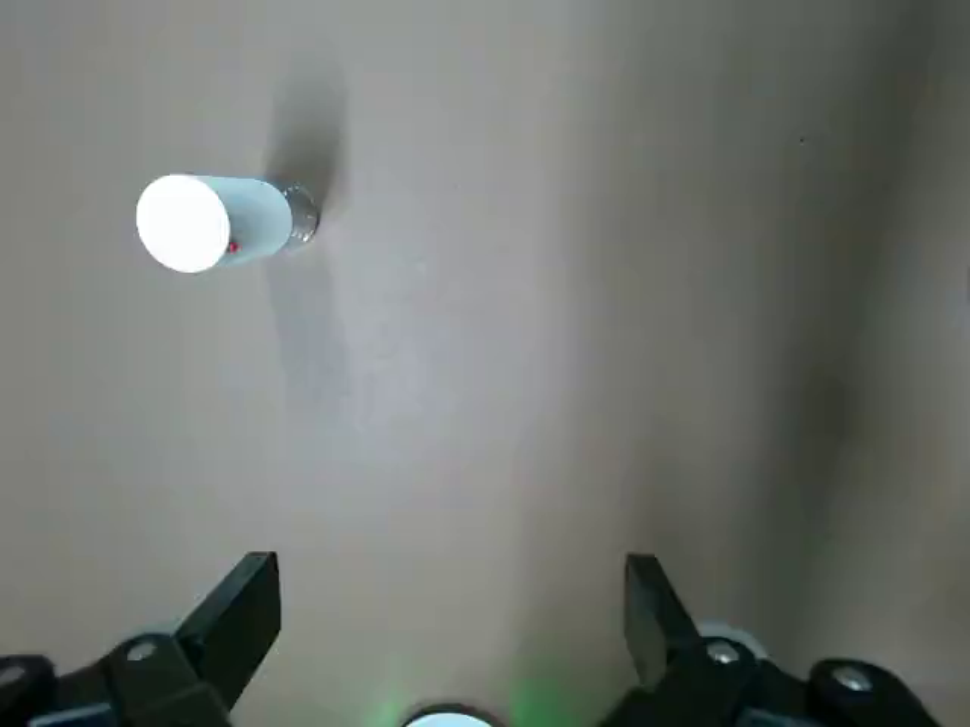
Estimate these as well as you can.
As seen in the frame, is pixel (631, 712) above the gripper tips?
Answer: no
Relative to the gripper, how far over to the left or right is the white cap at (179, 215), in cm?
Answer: left: 18.7
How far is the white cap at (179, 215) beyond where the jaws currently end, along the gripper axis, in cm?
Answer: 22.1
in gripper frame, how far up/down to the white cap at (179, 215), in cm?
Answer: up: 12.0
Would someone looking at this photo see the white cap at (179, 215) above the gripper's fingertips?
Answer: yes
